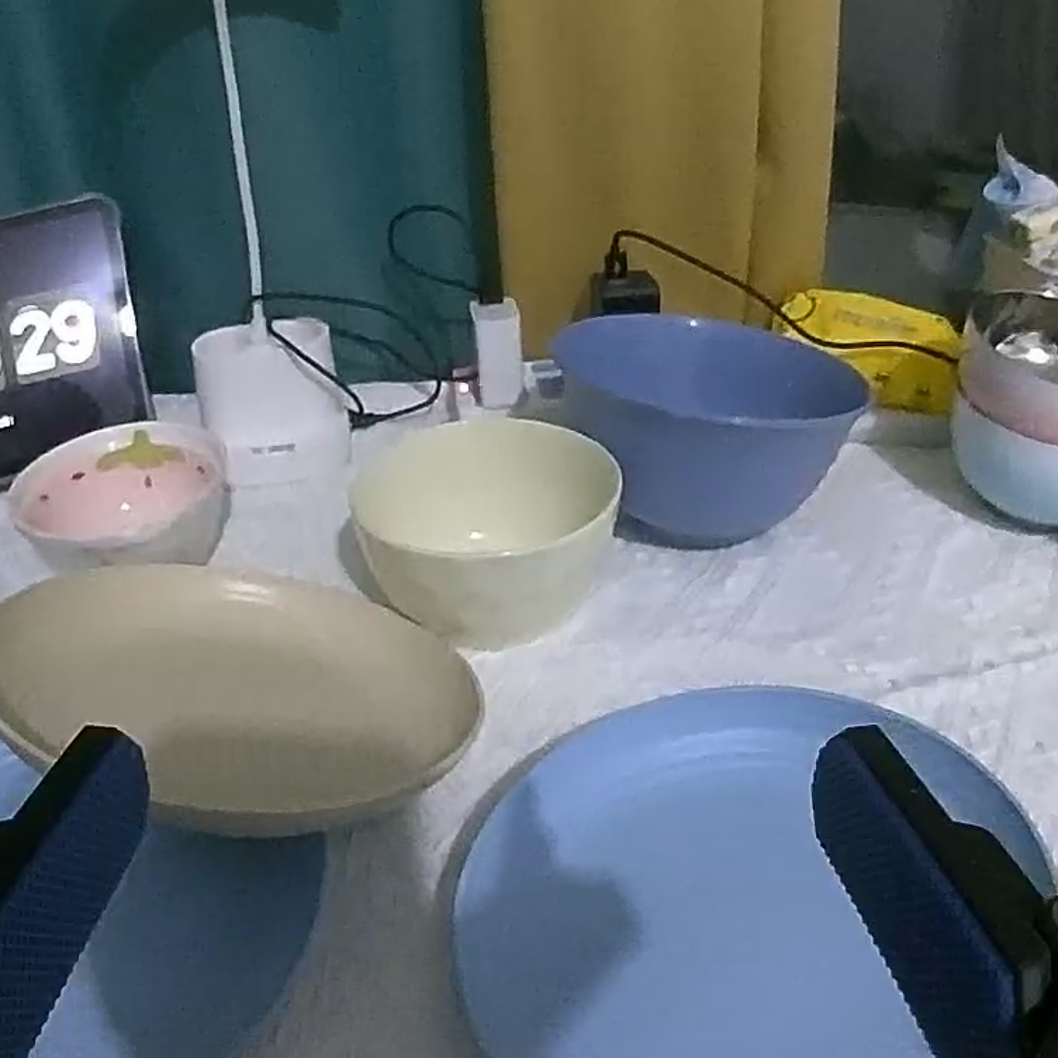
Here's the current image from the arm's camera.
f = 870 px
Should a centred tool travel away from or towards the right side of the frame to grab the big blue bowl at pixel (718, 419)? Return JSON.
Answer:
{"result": "towards"}
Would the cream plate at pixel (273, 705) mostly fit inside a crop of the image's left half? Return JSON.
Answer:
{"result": "yes"}
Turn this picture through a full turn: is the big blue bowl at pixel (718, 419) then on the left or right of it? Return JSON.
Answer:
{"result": "right"}
